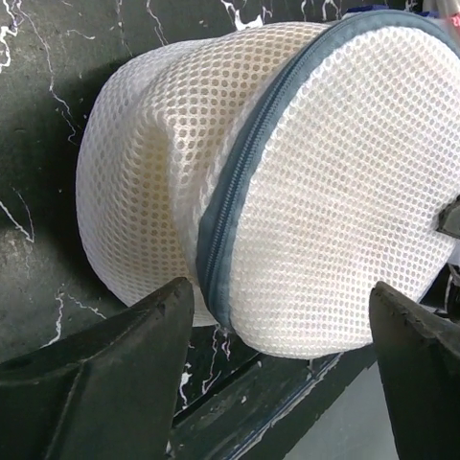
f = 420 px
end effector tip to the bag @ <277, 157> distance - 4.6 cm
